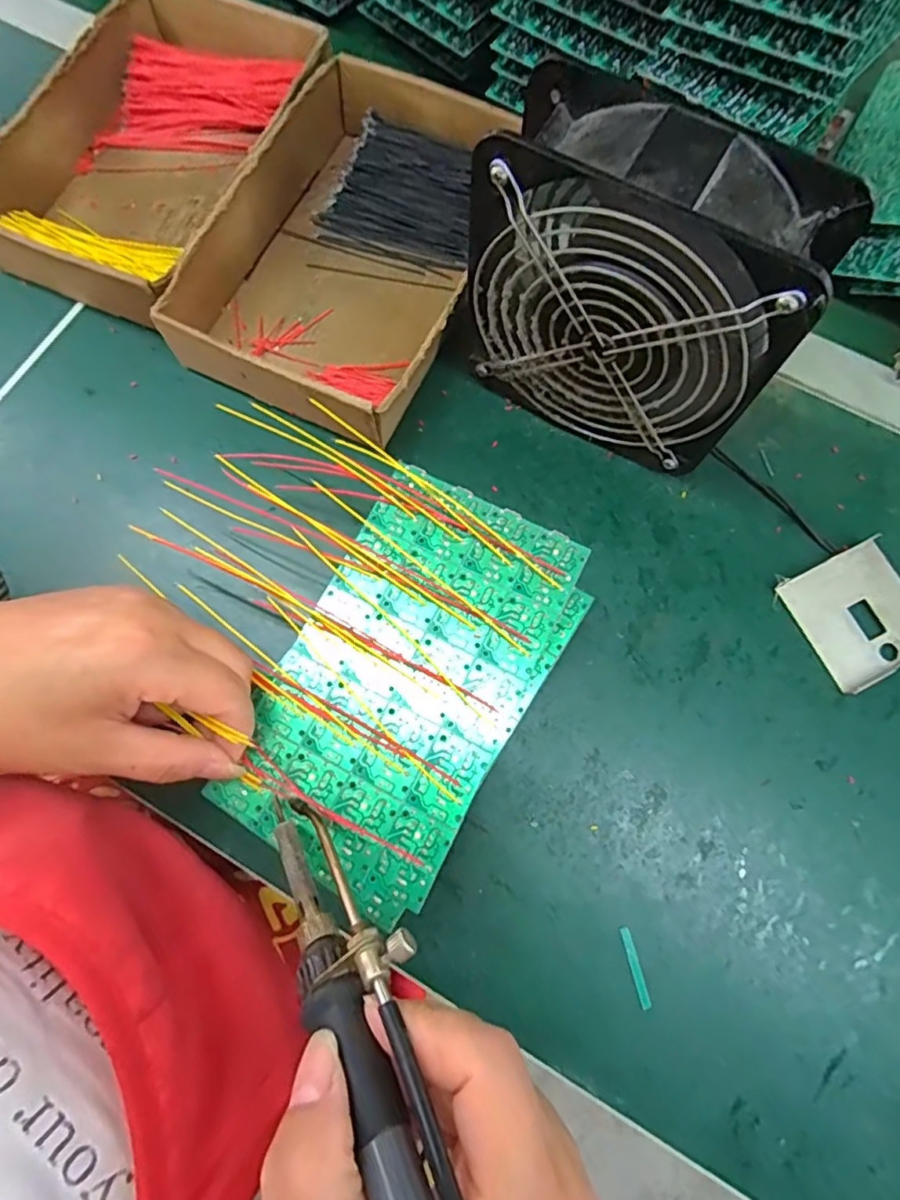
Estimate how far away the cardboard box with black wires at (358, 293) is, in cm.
37.2
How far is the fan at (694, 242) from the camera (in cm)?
29.6
